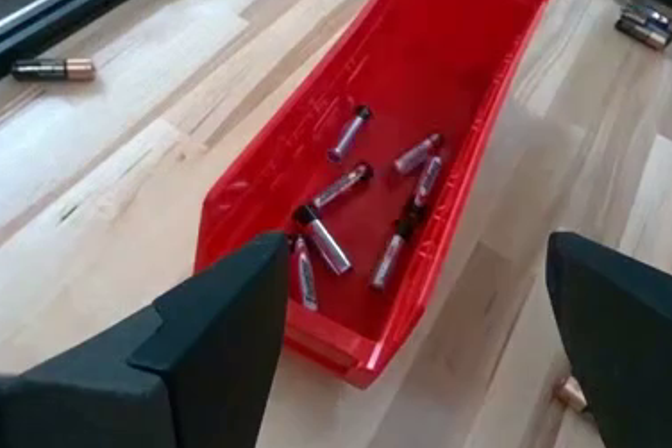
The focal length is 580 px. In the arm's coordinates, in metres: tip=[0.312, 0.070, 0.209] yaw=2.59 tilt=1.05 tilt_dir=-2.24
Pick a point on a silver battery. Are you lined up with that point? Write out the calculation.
Silver battery: pixel (415, 156)
Spot straight below the gripper: below the image
Error right in the image ≈ 0.057 m
Error up in the image ≈ 0.198 m
Image right, in the arm's axes = (cos(yaw), sin(yaw)) = (cos(2.59), sin(2.59)) = (-0.852, 0.524)
Image up, in the arm's axes = (-sin(yaw), cos(yaw)) = (-0.524, -0.852)
Move = error right × image right + error up × image up = 0.057 × (-0.852, 0.524) + 0.198 × (-0.524, -0.852) = (-0.152, -0.139) m
Target = tip + move = (0.312, 0.070) + (-0.152, -0.139) = (0.160, -0.069) m
Distance to move = √((-0.152)² + (-0.139)²) = 0.206 m
Lined up (within 0.02 m)? 0.206 ≥ 0.02, so no
